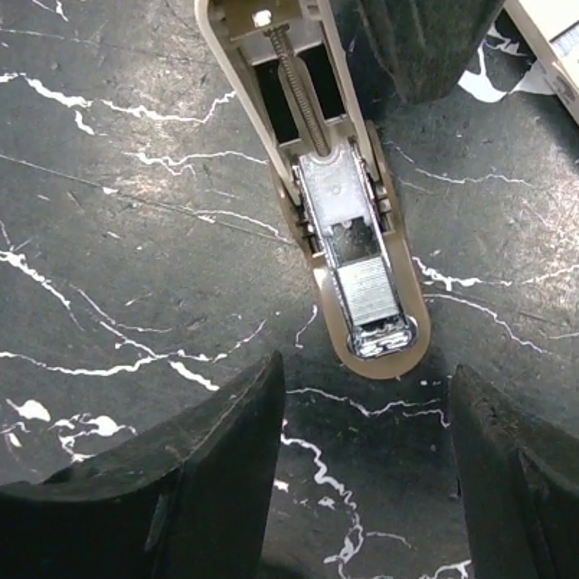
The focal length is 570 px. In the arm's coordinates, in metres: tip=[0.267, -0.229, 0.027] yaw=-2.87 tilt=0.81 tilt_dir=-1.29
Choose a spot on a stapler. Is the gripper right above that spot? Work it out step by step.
Stapler: at (264, 16)
Going straight down, the gripper lands at: (364, 372)
Gap right in the image: about -0.016 m
Gap up in the image: about 0.070 m
Image right, in the arm's axes = (cos(yaw), sin(yaw)) = (cos(-2.87), sin(-2.87)) = (-0.963, -0.268)
Image up, in the arm's axes = (-sin(yaw), cos(yaw)) = (0.268, -0.963)
Move = gap right * image right + gap up * image up = -0.016 * (-0.963, -0.268) + 0.070 * (0.268, -0.963) = (0.034, -0.063) m
Goal = tip + move = (0.267, -0.229) + (0.034, -0.063) = (0.301, -0.292) m
Distance to move = sqrt(0.034^2 + (-0.063)^2) = 0.072 m
Lined up (within 0.02 m)? 0.072 >= 0.02, so no
